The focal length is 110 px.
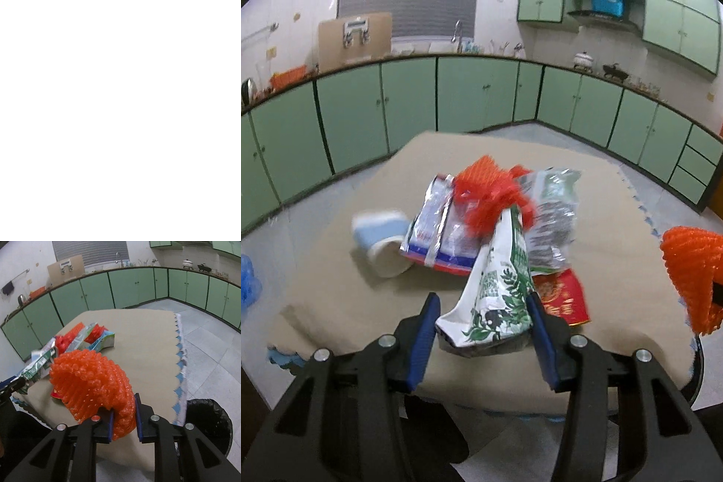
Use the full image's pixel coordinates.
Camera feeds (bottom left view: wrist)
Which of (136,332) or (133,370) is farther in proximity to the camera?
(136,332)

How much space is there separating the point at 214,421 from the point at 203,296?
2119 mm

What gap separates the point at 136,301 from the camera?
186.2 cm

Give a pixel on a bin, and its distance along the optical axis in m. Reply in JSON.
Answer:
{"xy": [209, 424], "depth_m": 0.328}

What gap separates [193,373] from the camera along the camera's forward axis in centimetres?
79.1

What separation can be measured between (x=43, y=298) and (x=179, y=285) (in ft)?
7.901

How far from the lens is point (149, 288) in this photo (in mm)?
1801

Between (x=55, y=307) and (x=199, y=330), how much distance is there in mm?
1961

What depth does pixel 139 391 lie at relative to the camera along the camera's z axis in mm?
226

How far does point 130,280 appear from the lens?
5.088 ft

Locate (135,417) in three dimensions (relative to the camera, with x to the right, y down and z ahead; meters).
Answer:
(0.012, 0.048, 0.089)

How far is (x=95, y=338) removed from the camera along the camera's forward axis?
1.049 ft

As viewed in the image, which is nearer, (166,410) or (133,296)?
(166,410)

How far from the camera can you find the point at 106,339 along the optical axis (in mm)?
324

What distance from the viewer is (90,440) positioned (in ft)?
0.172

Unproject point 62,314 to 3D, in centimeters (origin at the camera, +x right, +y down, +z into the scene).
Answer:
(-83.9, -68.1, 138.7)

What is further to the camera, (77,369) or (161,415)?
(161,415)

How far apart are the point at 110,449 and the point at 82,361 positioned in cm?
16.7
